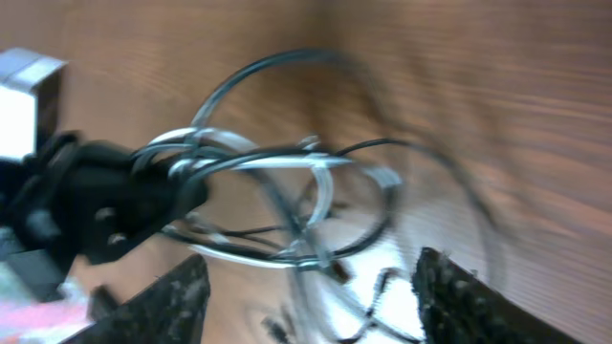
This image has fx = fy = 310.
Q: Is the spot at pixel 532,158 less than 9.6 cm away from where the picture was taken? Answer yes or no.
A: no
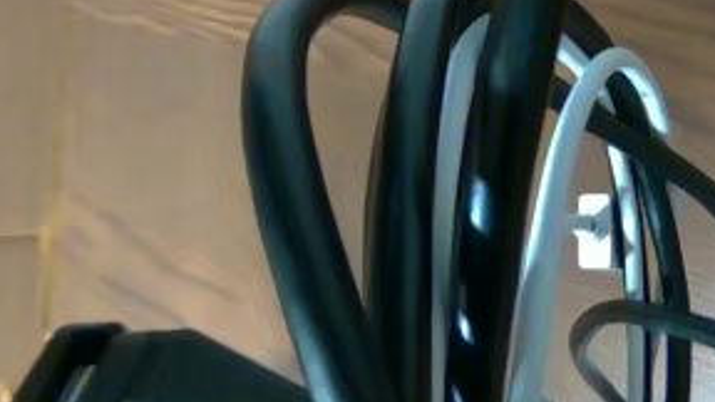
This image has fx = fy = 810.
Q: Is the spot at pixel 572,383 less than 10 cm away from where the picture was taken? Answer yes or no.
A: no
